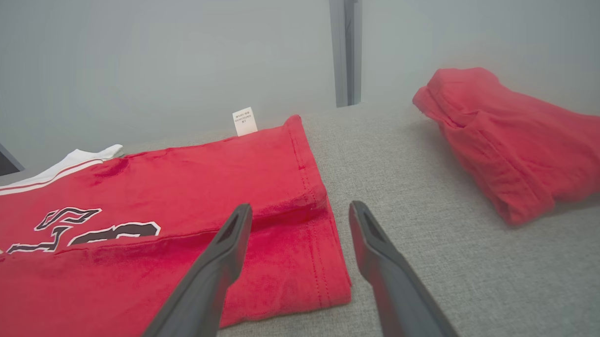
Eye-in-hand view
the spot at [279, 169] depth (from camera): 23.8 centimetres
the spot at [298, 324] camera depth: 12.6 centimetres
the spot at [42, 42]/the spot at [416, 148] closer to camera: the spot at [416, 148]
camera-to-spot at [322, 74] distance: 61.2 centimetres
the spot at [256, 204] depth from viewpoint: 20.0 centimetres
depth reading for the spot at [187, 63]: 57.3 centimetres
